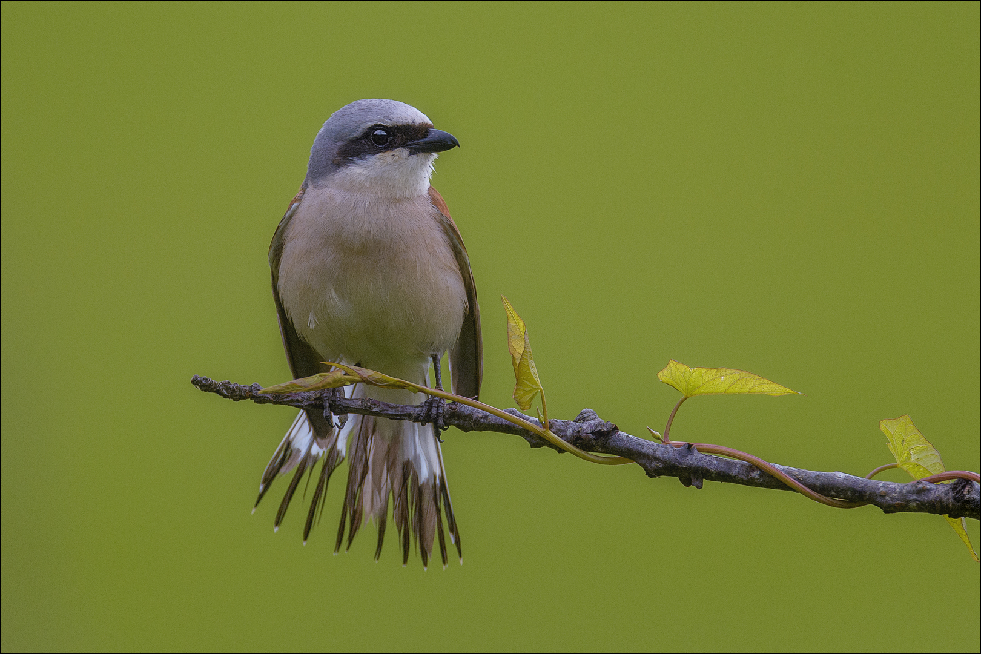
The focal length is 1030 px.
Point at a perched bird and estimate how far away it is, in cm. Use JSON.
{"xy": [374, 316], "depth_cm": 32.7}
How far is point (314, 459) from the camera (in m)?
0.348
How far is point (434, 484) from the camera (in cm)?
34.9
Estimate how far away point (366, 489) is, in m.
0.353
